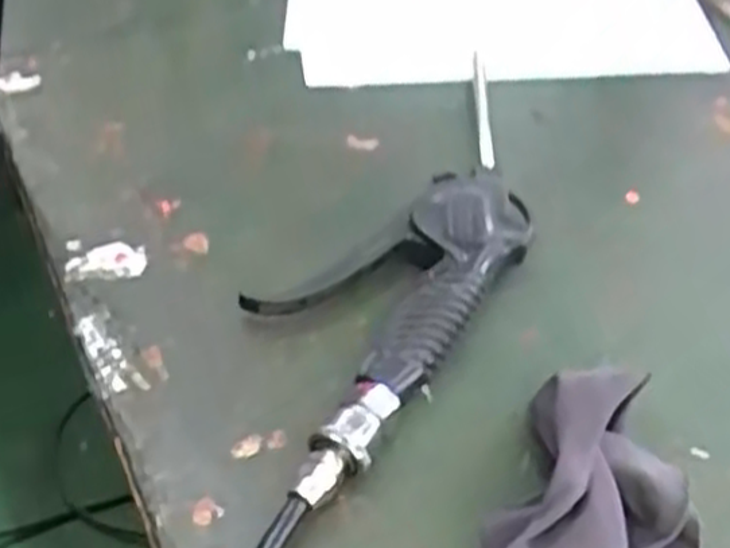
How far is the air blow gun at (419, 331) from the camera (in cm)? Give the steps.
Opposite edges: (476, 52), (311, 507)
Actual span ≈ 21.4 cm
Apparent span = √((476 - 311)² + (507 - 52)²) = 484 px
Focal length ≈ 990 px
Depth = focal length · actual span / apparent span = 990 · 21.4 / 484 = 43.8 cm
